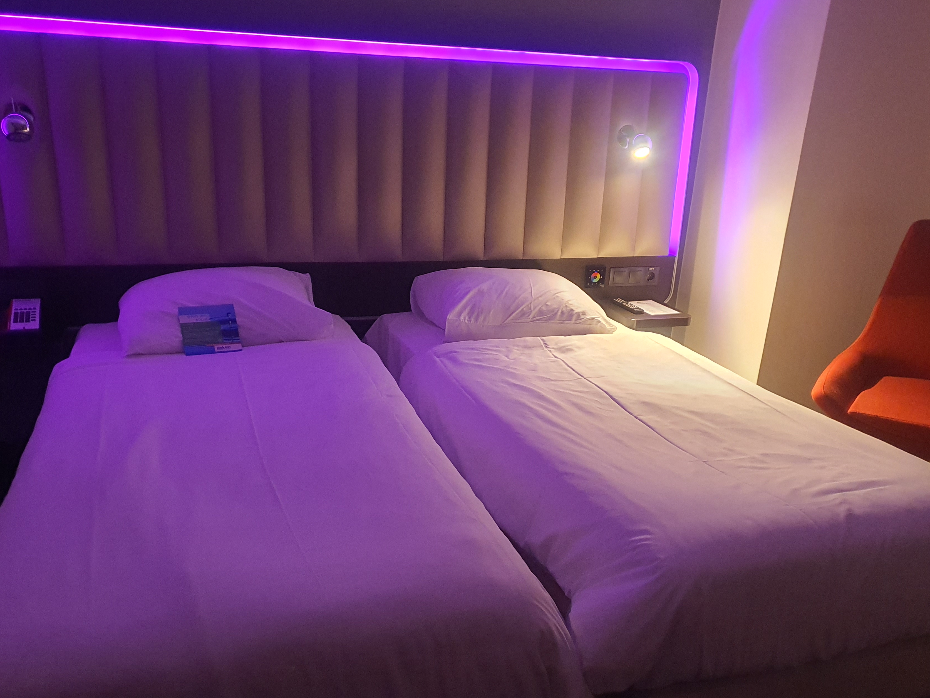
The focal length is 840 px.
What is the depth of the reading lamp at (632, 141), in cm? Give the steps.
Edges: (617, 132), (650, 153)
Actual span ≈ 15.4 cm
Span in the image = sqrt((650 - 617)^2 + (153 - 132)^2) = 39 px
Depth = focal length * actual span / span in the image = 840 * 15.4 / 39 = 331.7 cm
